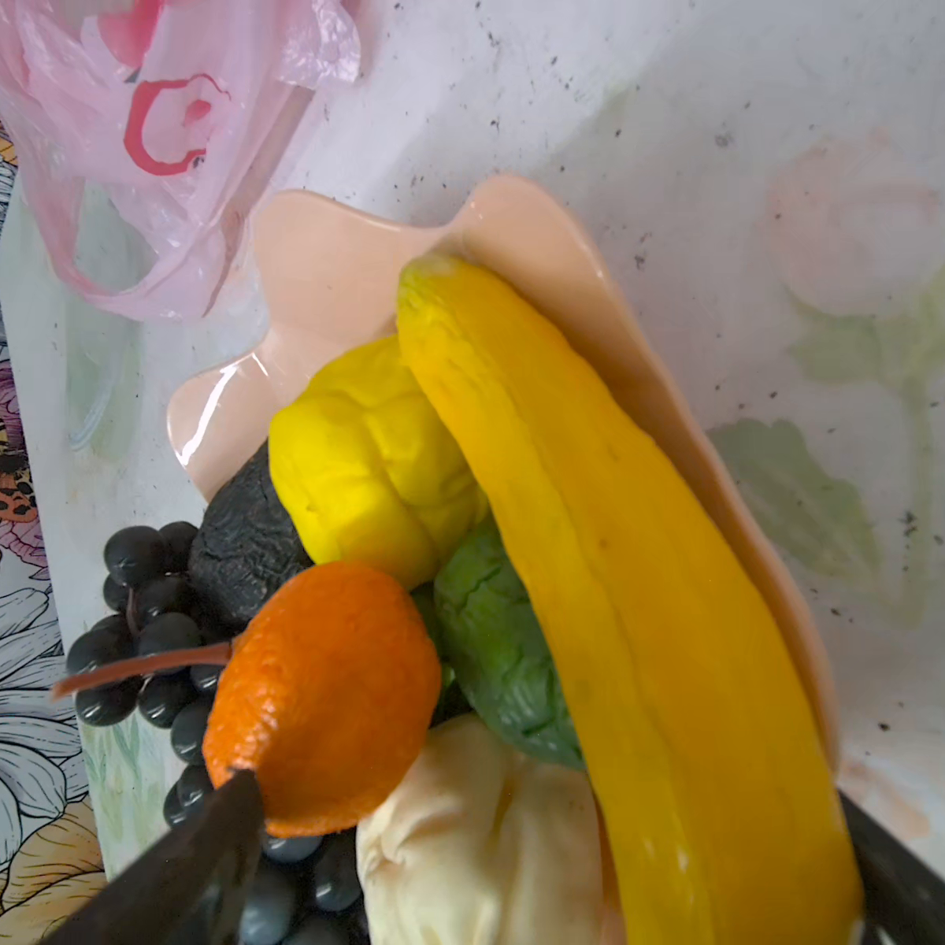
how much to nudge the hand left or right for the peach plate at (330, 257)
Answer in cm. A rough figure will do. Format: JSON Use signs: + is right.
Answer:
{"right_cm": -6}
Please state the horizontal and vertical adjustment that aligns the gripper's axis with the bag at (141, 96). Answer in cm. A rough figure will do. Format: JSON Count right and up as positive.
Answer:
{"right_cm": -15, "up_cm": 13}
How far forward until the jaws are level with the peach plate at (330, 257)? Answer in cm. A rough figure will do. Format: JSON
Answer:
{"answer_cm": 11}
